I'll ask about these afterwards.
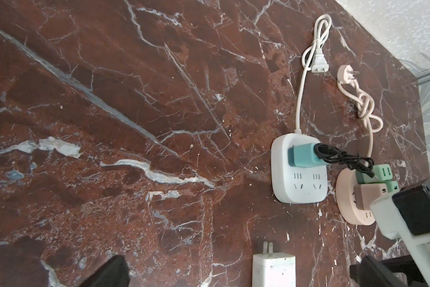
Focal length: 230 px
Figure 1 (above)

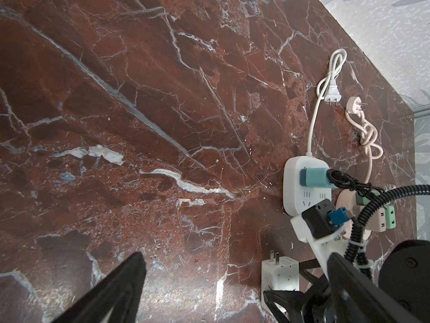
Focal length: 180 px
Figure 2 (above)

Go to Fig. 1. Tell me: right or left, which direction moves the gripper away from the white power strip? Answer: left
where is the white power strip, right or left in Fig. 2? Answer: right
